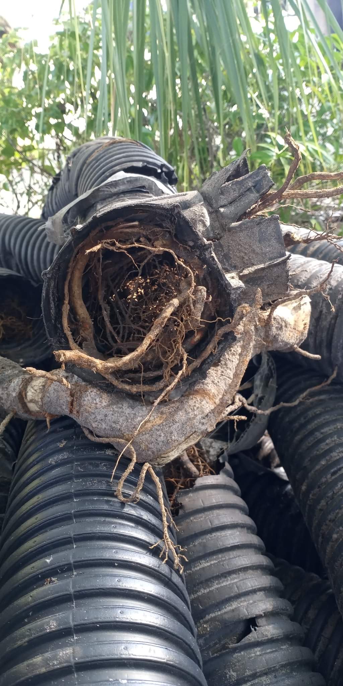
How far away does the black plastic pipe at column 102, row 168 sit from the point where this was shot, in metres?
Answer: 1.48
